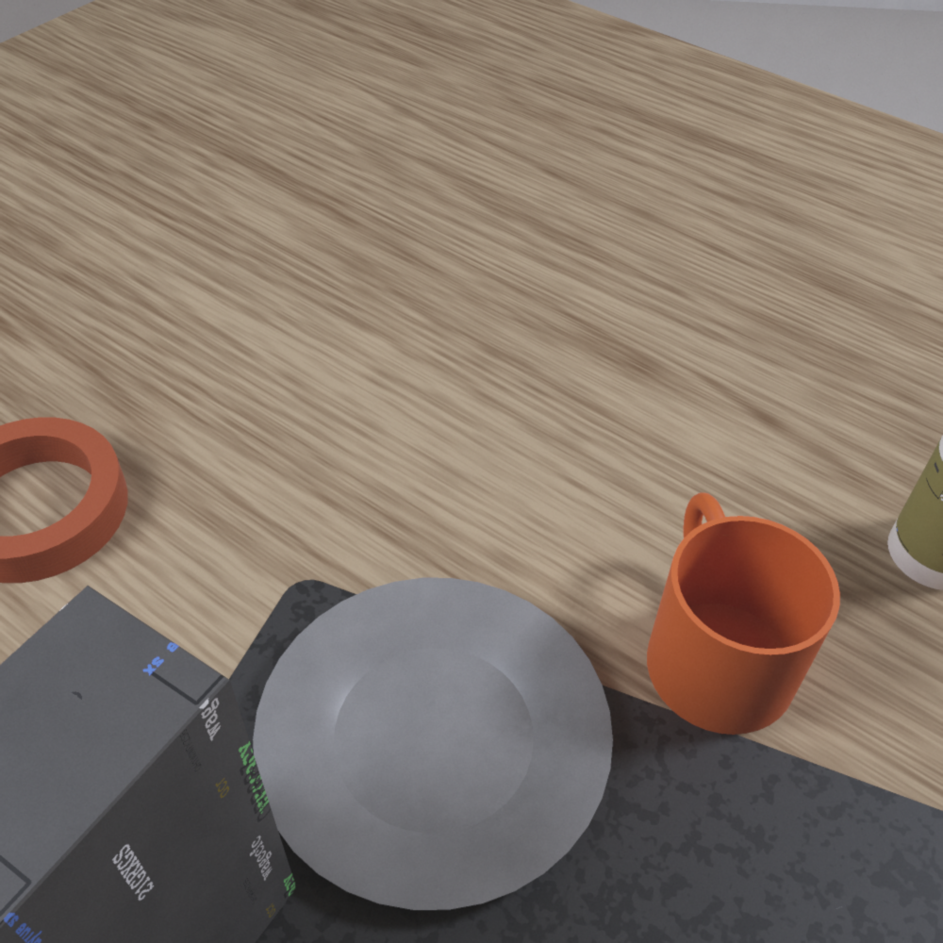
Looking through the camera, the mug located at 743,604 is about 57.4 cm away.
The image puts the plate located at 433,743 at a depth of 52.2 cm.
Looking at the point at 209,882 and the point at 804,195, the one further back is the point at 804,195.
For the point at 862,46 versus the point at 611,707, the deeper object is the point at 862,46.
In this image, the depth of the point at 372,713 is roughly 53.2 cm.
